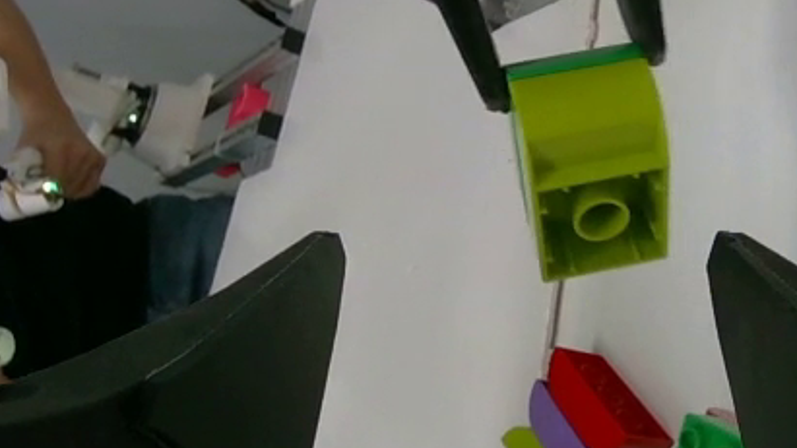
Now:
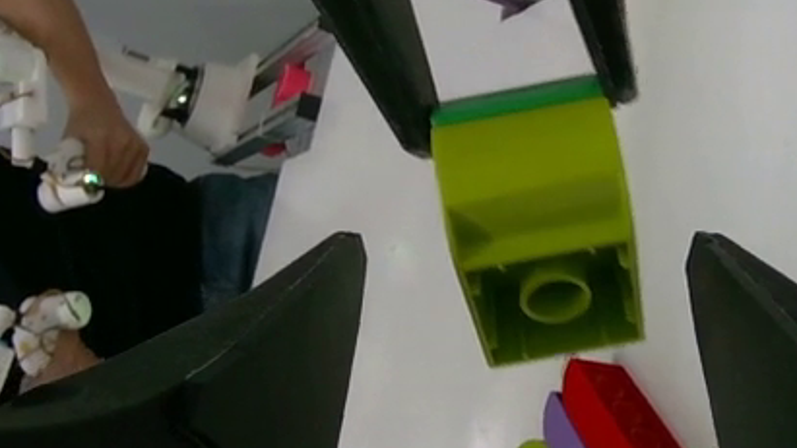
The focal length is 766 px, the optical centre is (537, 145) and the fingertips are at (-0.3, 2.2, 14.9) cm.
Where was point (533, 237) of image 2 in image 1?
[589, 166]
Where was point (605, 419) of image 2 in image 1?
[592, 401]
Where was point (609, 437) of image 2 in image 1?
[596, 416]
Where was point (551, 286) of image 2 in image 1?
[599, 207]
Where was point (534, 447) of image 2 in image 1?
[520, 432]
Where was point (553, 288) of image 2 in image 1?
[600, 209]
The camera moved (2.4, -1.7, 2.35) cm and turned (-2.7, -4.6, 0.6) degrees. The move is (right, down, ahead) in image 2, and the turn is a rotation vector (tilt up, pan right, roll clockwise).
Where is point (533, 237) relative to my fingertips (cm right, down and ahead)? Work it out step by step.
Match in image 1: (589, 166)
Lens distortion: small
Corrected for the turn = (589, 166) rotated by (2.7, 4.6, -0.6) degrees = (651, 129)
Disparity in x = 651 − 533 = 118 px
Pixels from centre = 651 − 537 = 114 px
Depth = (focal length × move right − pixels from centre × move ahead) ÷ disparity = (766 × 2.4 − 114 × 2.35) ÷ 118 = (1838.4 − 267.9) ÷ 118 = 1570.5 ÷ 118 = 13.3 cm
Right of the camera = (x − centre x) × depth ÷ focal length = (533 − 537) × 13.3 ÷ 766 = -0.1 cm
Down from the camera = (y − centre y) × depth ÷ focal length = (237 − 145) × 13.3 ÷ 766 = 1.6 cm
Offset = (right, down, depth) − fingertips = (-0.1, 1.6, 13.3) − (-0.3, 2.2, 14.9) = (0.2, -0.6, -1.6) cm
Between the fingers? maybe
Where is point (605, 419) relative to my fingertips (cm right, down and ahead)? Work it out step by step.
Match in image 1: (592, 401)
Lens distortion: small
Corrected for the turn = (592, 401) rotated by (2.7, 4.6, -0.6) degrees = (656, 363)
Disparity in y = 363 − 419 = -56 px
Pixels from centre = 363 − 145 = 218 px
Depth = (focal length × move down − pixels from centre × move ahead) ÷ disparity = (766 × (-1.7) − 218 × 2.35) ÷ (-56) = (-1302.2 − 512.3) ÷ (-56) = -1814.5 ÷ (-56) = 32.4 cm
Right of the camera ≈ 2.9 cm
Down from the camera ≈ 11.7 cm
Offset = (right, down, depth) − fingertips = (2.9, 11.7, 32.4) − (-0.3, 2.2, 14.9) = (3.2, 9.5, 17.5) cm
Between the fingers? no
